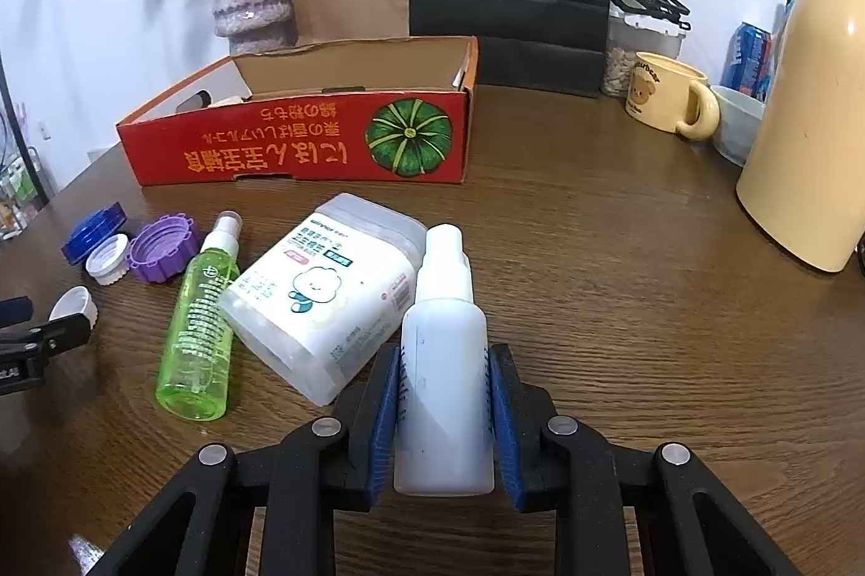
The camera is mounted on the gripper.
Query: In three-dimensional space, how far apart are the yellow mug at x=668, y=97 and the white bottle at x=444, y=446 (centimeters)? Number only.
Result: 42.5
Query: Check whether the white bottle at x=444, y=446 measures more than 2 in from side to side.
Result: Nope
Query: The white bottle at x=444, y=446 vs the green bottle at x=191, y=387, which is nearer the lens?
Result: white bottle
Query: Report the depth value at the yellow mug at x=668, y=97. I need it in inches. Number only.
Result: 13.8
